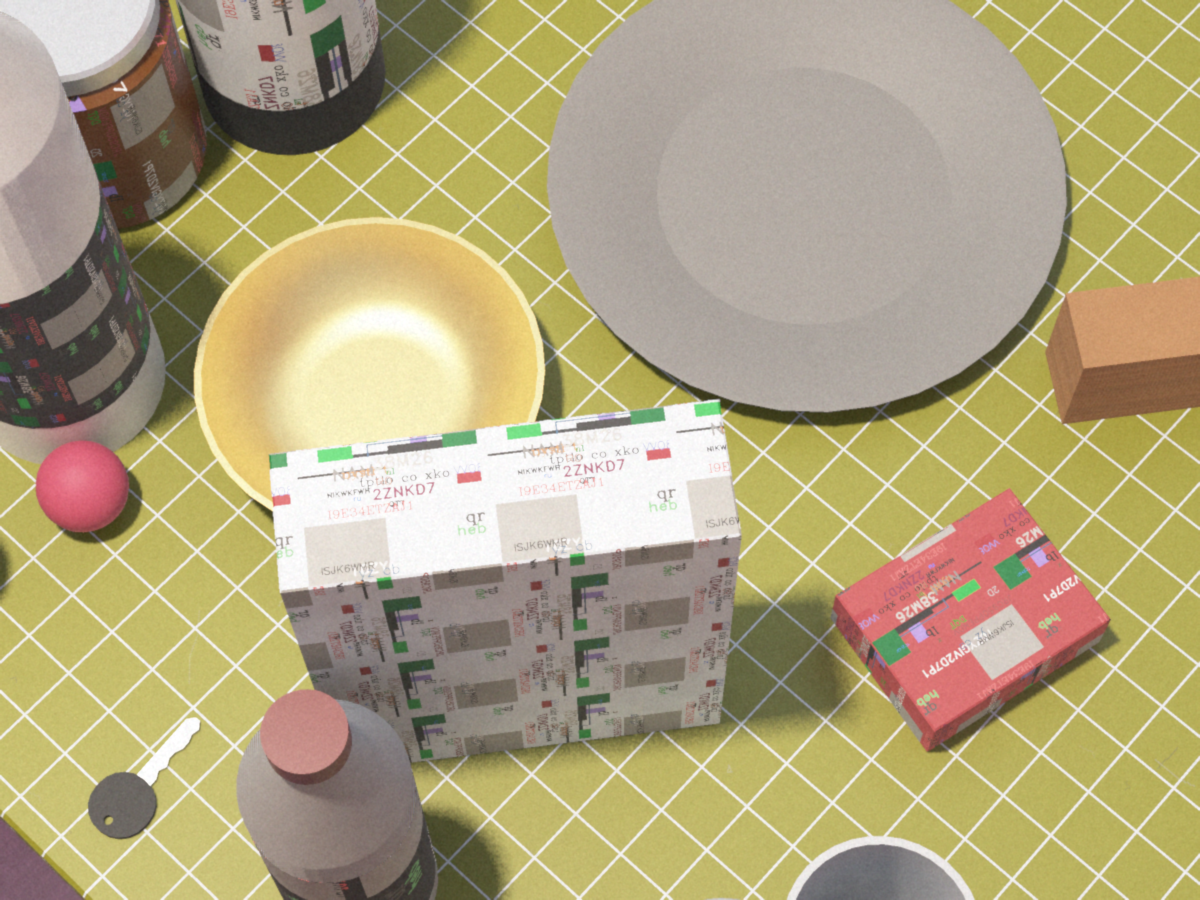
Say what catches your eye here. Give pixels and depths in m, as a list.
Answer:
- bottle [335, 803]: 0.867 m
- plate [807, 195]: 1.155 m

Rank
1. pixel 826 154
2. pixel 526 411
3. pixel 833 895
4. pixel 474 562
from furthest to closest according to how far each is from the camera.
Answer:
pixel 826 154
pixel 526 411
pixel 833 895
pixel 474 562

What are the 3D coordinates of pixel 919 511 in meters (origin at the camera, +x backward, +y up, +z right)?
(-1.095, -0.027, 0.141)

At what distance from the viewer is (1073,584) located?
1.05 metres

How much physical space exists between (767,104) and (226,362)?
284 millimetres

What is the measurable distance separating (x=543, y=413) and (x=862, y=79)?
22.8 centimetres

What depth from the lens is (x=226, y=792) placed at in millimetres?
1045

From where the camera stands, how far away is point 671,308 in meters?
1.12

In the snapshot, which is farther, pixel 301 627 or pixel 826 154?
pixel 826 154

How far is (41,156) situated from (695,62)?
1.235ft

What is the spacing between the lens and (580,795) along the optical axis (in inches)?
41.09

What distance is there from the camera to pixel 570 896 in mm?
1026

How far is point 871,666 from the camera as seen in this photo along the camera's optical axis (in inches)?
41.59

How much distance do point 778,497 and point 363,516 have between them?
11.17 inches

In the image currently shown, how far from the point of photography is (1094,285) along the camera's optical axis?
1.14 metres

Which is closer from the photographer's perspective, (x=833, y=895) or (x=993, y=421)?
(x=833, y=895)

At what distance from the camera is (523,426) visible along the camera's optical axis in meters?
0.88

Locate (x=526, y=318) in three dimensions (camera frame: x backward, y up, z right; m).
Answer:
(-1.095, 0.058, -0.032)
